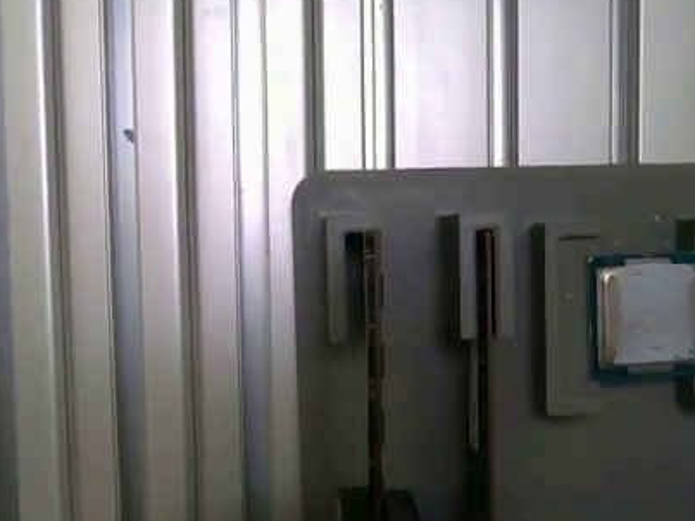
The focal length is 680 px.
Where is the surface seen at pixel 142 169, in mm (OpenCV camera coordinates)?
(-63, -28, 208)

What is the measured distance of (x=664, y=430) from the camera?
0.699ft

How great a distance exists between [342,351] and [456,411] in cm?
4.0

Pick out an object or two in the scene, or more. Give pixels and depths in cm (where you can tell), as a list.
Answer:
- ram (371, 342)
- processor chip (651, 313): 20.0 cm
- grey parts tray (463, 206): 20.8 cm

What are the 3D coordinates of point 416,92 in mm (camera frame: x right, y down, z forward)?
(21, -52, 215)

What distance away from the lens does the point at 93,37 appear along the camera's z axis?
20.8 cm

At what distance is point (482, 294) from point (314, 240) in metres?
0.052

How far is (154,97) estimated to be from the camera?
0.209 m

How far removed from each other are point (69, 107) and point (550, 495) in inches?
7.51

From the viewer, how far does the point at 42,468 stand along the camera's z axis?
20.6 centimetres

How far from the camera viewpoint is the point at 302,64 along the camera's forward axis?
0.212 meters

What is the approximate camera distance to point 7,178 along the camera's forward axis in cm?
20.6

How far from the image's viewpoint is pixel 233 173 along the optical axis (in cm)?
21.1

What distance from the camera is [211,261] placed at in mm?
210

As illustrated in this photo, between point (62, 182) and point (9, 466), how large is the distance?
0.090 m
